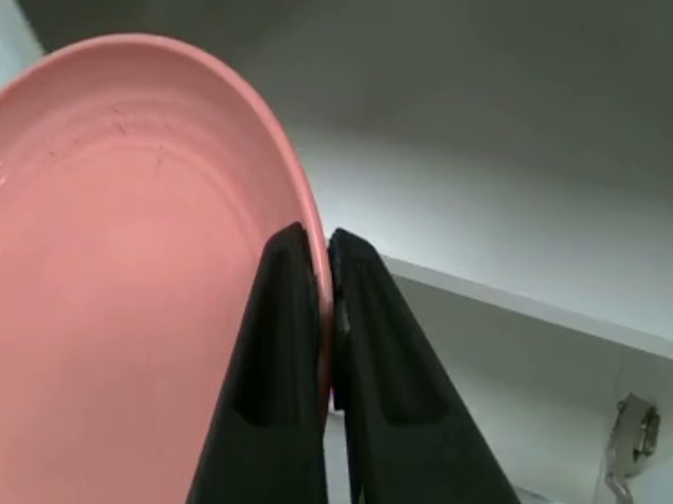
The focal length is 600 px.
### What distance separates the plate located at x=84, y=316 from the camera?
Close to 15.4cm.

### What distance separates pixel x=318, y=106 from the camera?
Close to 36.3cm.

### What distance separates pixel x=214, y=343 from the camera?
Close to 13.5cm.

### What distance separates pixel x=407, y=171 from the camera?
Close to 33.1cm.

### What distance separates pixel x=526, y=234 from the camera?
Close to 30.2cm.

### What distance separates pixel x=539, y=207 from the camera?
Close to 30.9cm.

